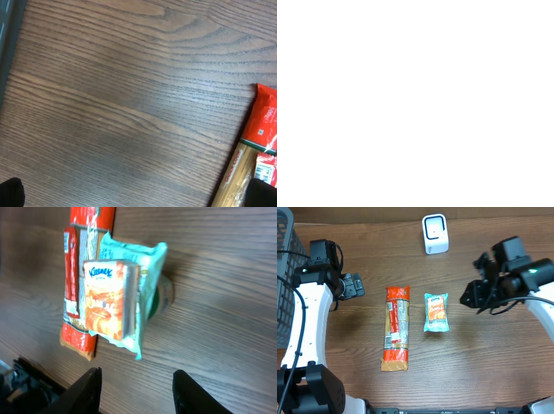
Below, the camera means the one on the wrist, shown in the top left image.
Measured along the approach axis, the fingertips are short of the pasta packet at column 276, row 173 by 0.091 m.
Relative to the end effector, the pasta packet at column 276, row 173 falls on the right.
